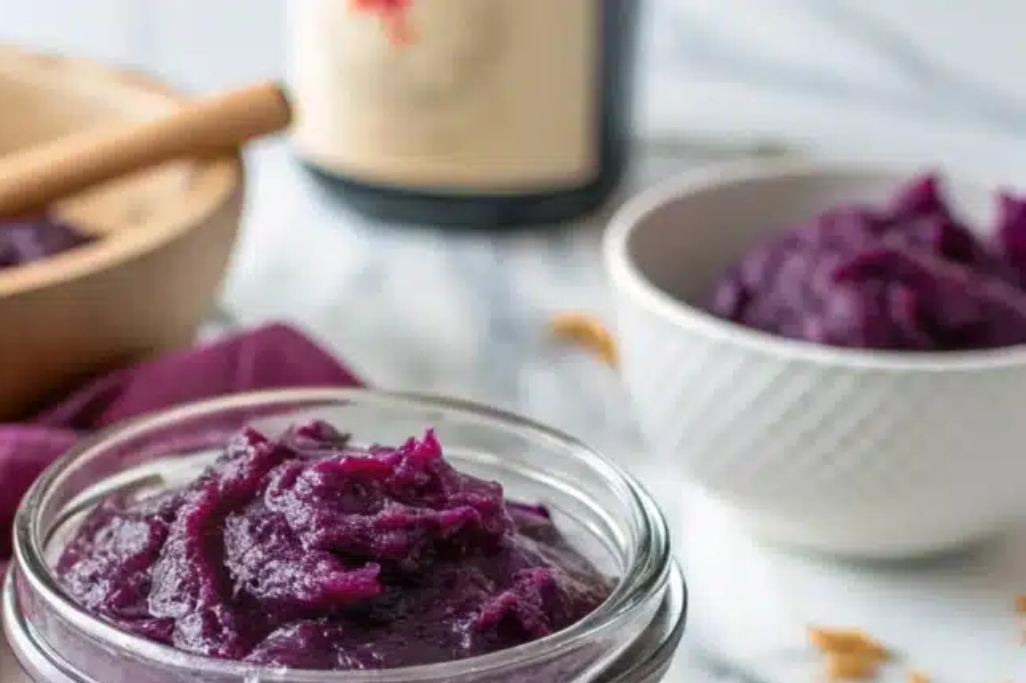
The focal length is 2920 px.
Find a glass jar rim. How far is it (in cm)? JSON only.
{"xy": [394, 677], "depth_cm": 41.5}
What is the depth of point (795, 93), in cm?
82.8
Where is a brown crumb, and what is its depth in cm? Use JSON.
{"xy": [846, 642], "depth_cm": 54.6}
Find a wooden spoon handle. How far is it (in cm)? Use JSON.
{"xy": [105, 156], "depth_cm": 61.3}
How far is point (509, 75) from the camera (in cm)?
70.9
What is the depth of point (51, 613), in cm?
44.1
